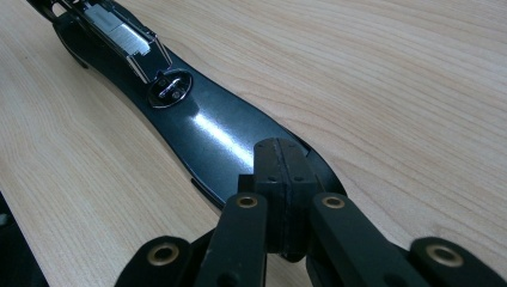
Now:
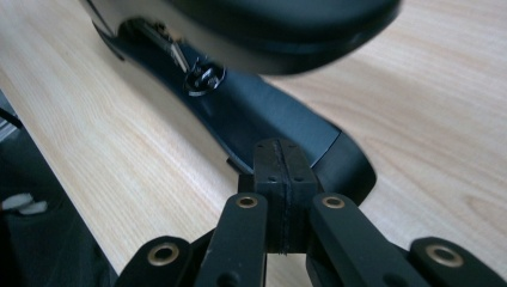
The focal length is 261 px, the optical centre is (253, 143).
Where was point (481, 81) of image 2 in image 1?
[453, 101]
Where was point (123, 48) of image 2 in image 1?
[86, 55]
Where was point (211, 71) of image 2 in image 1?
[176, 81]
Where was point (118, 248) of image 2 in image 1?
[65, 279]
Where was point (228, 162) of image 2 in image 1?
[192, 182]
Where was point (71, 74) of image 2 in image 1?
[29, 81]
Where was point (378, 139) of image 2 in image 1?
[347, 160]
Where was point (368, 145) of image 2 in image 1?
[337, 167]
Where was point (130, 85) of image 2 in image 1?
[92, 95]
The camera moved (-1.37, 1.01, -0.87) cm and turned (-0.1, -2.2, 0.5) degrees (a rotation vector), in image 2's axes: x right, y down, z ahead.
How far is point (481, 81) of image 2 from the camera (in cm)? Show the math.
Same point in image 1: (453, 101)
Lens distortion: small
Without the rotation = (453, 101) rotated by (0.1, 2.2, -0.5) degrees = (469, 97)
Parallax in y = 97 - 81 = 16 px
Pixels from centre = 97 - 143 = -46 px
Depth = (focal length * move down - pixels from centre * move ahead) / parallax = (261 * 1.01 - (-46) * (-0.87)) / 16 = (263.61 - 40.02) / 16 = 223.59 / 16 = 14.0 cm
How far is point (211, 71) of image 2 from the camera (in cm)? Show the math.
Same point in image 1: (176, 81)
Lens distortion: small
Without the rotation = (176, 81) rotated by (0.1, 2.2, -0.5) degrees = (186, 82)
Parallax in x = 186 - 211 = -25 px
Pixels from centre = 186 - 253 = -67 px
Depth = (focal length * move right - pixels from centre * move ahead) / parallax = (261 * (-1.37) - (-67) * (-0.87)) / (-25) = (-357.57 - 58.29) / (-25) = -415.86 / (-25) = 16.6 cm
